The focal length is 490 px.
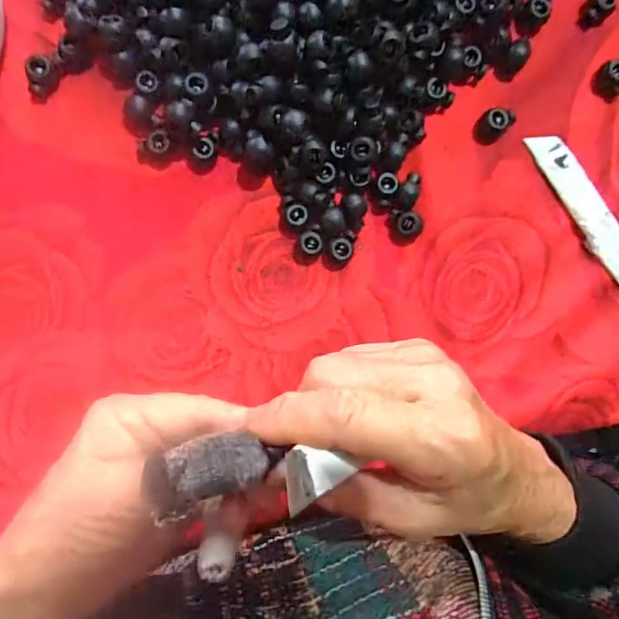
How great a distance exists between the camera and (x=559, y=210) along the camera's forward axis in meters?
0.29

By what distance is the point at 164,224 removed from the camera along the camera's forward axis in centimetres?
27.3

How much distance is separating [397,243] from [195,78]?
0.454 ft

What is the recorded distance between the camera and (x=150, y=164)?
0.883 feet

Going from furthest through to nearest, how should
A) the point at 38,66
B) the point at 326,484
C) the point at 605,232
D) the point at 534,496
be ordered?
1. the point at 605,232
2. the point at 38,66
3. the point at 534,496
4. the point at 326,484

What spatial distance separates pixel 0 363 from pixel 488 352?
0.27m

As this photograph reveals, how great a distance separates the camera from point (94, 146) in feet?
0.87

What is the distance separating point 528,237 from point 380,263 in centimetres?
8.5

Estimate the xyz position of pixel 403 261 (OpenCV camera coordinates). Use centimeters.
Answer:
(5.4, -2.8, 28.6)

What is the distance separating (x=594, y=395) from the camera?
28.7cm

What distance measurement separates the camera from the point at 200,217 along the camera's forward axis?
0.905 feet

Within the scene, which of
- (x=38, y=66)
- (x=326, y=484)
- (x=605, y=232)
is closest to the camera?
(x=326, y=484)

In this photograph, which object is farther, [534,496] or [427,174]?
[427,174]

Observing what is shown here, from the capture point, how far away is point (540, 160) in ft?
0.95

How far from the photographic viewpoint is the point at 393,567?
0.754 feet

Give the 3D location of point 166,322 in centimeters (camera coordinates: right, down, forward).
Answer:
(-7.9, 0.7, 27.0)

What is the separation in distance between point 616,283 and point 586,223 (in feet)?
0.13

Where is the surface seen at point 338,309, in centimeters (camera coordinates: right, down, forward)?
(1.6, 0.0, 28.2)

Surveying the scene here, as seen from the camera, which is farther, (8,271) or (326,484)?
(8,271)

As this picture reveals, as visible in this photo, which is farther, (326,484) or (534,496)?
(534,496)

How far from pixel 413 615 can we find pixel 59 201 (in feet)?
0.87

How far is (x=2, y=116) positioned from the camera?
26.1 cm

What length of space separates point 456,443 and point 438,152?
0.18 metres
